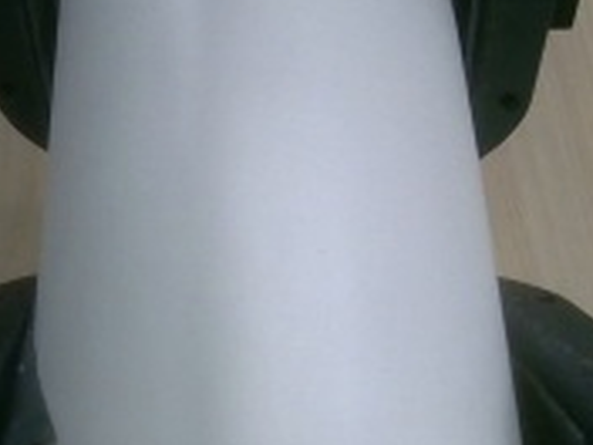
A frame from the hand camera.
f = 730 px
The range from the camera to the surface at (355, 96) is seven centimetres.
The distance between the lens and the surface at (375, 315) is seven centimetres.
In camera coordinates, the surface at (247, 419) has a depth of six centimetres.
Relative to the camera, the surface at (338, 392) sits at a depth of six centimetres.
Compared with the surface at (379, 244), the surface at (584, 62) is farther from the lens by fourteen centimetres.
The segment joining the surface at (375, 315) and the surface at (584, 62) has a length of seventeen centimetres.
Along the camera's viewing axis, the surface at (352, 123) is seven centimetres out.
